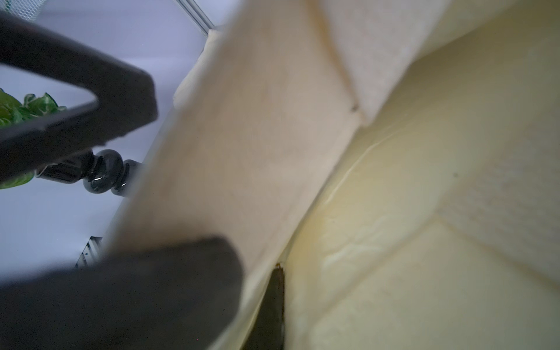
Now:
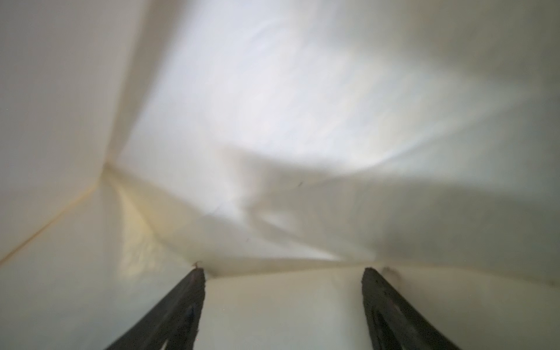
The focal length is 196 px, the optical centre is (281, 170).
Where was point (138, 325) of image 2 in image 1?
on the gripper
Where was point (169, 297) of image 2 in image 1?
on the gripper
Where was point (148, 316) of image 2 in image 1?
on the gripper
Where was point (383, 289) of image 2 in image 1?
on the gripper
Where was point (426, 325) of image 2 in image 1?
on the gripper
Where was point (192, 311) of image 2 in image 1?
on the gripper
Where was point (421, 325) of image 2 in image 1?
on the gripper
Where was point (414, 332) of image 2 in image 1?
on the gripper
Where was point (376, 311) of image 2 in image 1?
on the gripper
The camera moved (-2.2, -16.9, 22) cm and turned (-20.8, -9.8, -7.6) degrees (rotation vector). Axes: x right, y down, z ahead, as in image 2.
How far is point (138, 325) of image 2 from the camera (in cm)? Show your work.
In image 1: it moves with the camera, so can't triangulate
Depth: about 6.2 cm
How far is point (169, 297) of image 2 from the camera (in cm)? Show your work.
In image 1: it moves with the camera, so can't triangulate
Depth: about 7.3 cm
